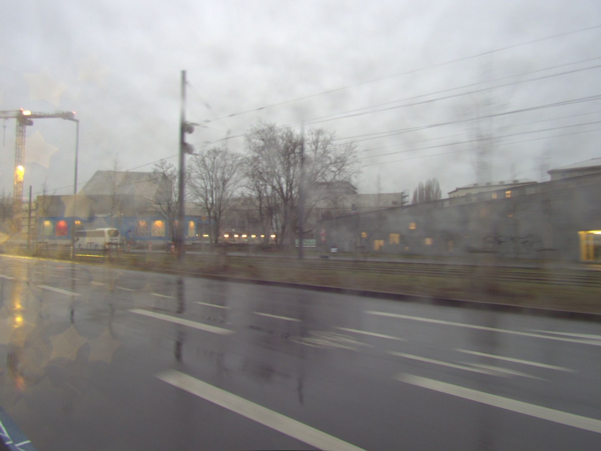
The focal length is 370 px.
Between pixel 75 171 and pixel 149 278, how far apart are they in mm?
12946

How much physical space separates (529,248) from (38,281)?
3761 cm

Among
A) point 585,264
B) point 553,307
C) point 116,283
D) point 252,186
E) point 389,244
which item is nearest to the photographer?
point 553,307

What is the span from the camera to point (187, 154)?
1885cm

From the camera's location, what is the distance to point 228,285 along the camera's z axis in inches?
490

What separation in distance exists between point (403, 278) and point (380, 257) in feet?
106

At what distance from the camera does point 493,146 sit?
30.5ft

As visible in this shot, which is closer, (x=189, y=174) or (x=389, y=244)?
(x=389, y=244)

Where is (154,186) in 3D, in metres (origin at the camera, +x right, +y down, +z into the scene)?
(-23.26, -6.04, 59.25)

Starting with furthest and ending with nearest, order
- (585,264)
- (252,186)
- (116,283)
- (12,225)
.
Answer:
(12,225), (252,186), (585,264), (116,283)

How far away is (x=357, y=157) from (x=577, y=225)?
3590cm

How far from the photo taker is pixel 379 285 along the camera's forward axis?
11.9 m

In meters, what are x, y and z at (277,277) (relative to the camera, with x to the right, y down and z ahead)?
(-0.92, 1.99, 14.90)

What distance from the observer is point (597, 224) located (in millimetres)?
31927

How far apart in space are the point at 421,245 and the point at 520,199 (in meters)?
10.6

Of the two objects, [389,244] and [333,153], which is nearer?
[389,244]

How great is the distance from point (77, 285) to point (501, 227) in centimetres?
3629

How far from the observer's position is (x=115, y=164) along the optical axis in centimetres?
2143

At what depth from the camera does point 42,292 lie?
10877mm

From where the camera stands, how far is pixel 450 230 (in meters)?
40.1

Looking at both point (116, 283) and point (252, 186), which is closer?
point (116, 283)

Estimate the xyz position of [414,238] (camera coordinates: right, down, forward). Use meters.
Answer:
(12.84, 1.39, 42.75)

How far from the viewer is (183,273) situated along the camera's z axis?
634 inches
